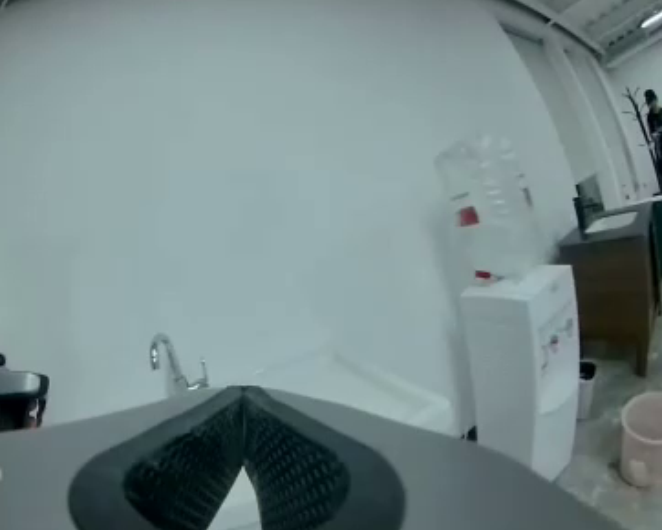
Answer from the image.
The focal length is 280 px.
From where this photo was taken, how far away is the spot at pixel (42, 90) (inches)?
21.7 in
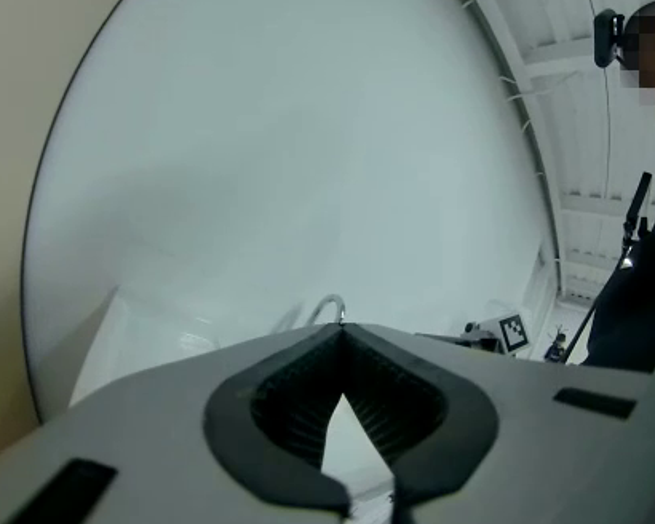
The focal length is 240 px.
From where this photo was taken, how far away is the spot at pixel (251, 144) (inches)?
22.7 in
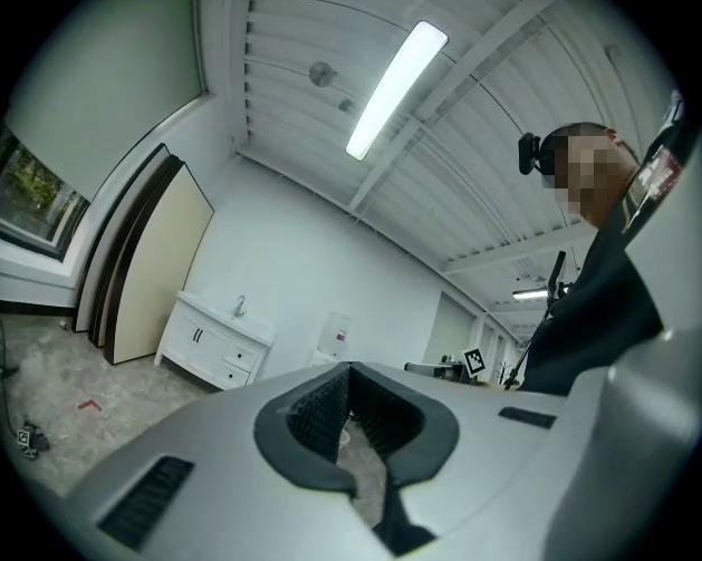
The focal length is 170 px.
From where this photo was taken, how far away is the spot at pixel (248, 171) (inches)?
80.1 in
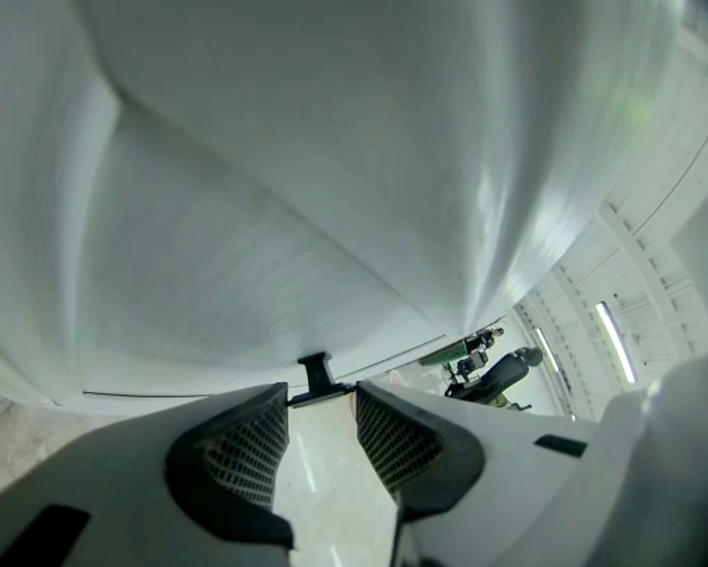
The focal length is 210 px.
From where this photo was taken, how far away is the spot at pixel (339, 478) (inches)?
26.9 in
